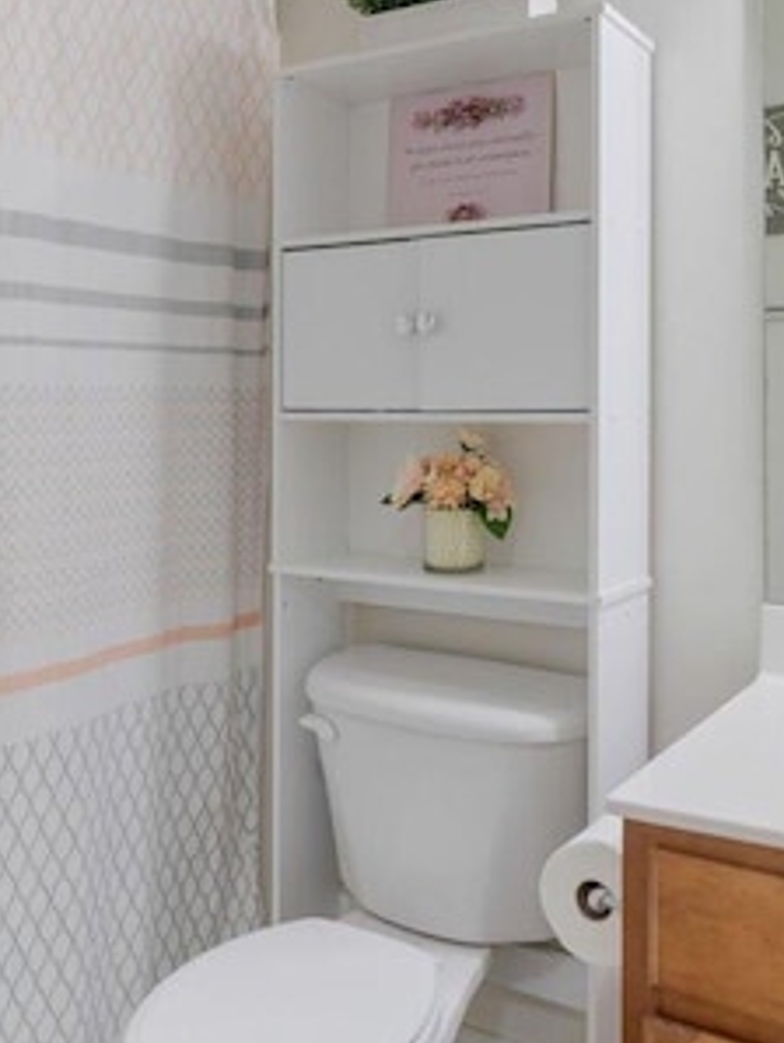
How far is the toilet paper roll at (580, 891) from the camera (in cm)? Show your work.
Endpoints: (604, 814), (602, 968)
Physical size ≈ 17.1 cm
Size in the image = √((604 − 602)² + (968 − 814)²) = 154 px
Focal length ≈ 1070 px
Depth = focal length × physical size / size in the image = 1070 × 17.1 / 154 = 118.8 cm
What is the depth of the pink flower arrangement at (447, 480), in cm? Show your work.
Endpoints: (385, 493), (511, 529)
Physical size ≈ 20.6 cm
Size in the image = √((511 − 385)² + (529 − 493)²) = 131 px
Depth = focal length × physical size / size in the image = 1070 × 20.6 / 131 = 168.3 cm
